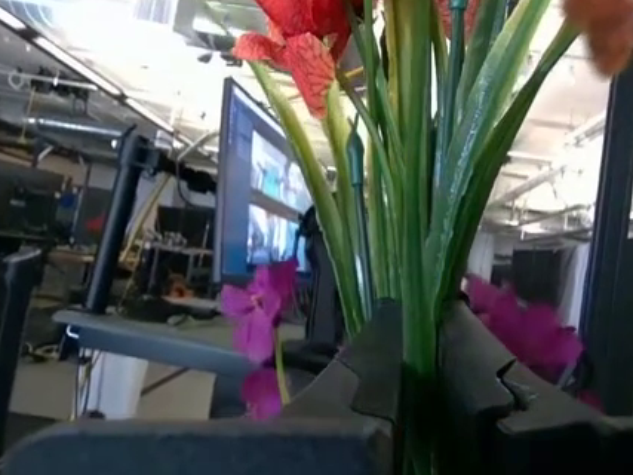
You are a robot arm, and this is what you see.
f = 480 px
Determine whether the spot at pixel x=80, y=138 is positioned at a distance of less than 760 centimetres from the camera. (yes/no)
Yes.
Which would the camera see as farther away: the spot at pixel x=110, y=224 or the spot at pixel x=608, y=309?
The spot at pixel x=110, y=224.
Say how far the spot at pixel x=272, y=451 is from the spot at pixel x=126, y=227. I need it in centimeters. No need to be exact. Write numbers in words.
One hundred fifteen centimetres.
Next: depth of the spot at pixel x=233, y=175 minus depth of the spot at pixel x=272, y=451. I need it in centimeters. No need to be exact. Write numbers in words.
Ninety-seven centimetres.
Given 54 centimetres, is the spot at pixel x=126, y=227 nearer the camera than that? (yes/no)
No.
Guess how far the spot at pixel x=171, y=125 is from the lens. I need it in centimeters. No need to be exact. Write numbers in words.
Five hundred sixteen centimetres.
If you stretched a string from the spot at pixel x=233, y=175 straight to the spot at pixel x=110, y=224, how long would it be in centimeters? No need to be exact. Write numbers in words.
Thirty centimetres.
